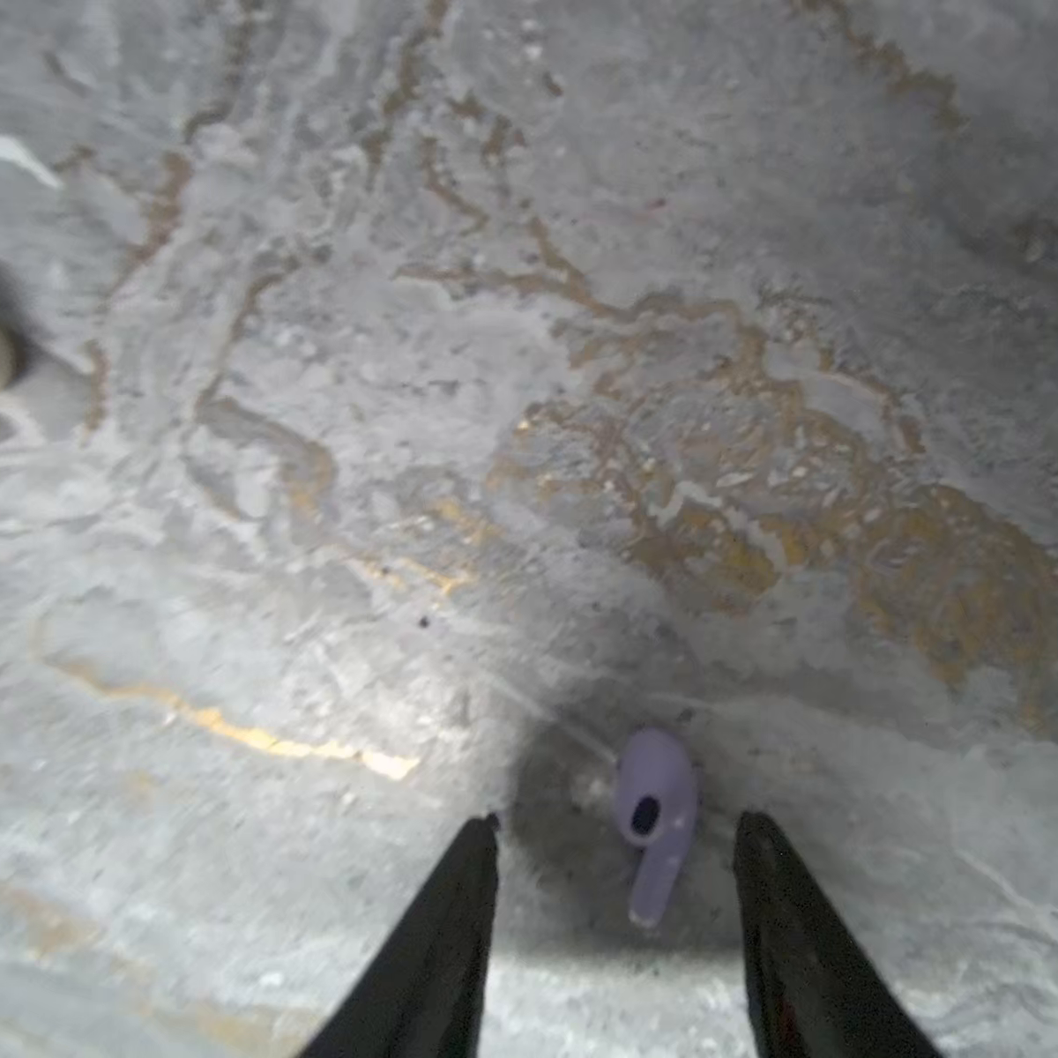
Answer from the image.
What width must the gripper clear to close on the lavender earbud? 1.3 centimeters.
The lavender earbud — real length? 3.5 centimeters.
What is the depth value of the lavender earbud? 9.7 centimeters.
